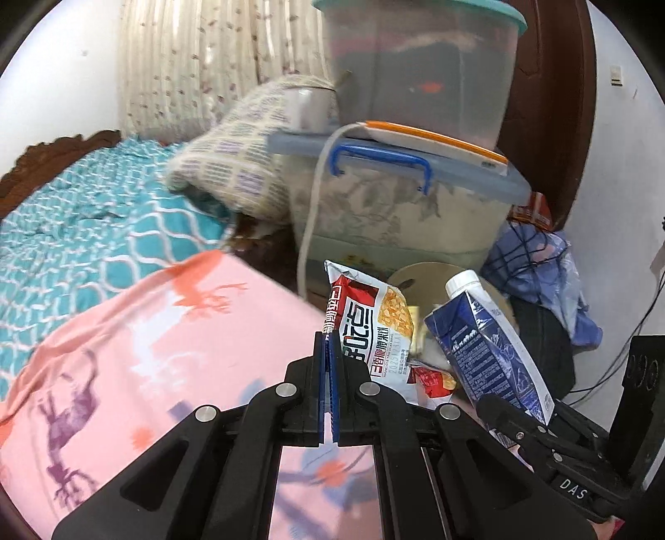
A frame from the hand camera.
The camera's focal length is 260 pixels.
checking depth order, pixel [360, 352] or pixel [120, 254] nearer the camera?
pixel [360, 352]
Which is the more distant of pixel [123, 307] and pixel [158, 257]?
pixel [158, 257]
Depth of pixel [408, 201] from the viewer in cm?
37.3 centimeters
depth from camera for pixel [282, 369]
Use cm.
26.5 centimeters
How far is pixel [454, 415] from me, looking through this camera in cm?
6.3 centimeters
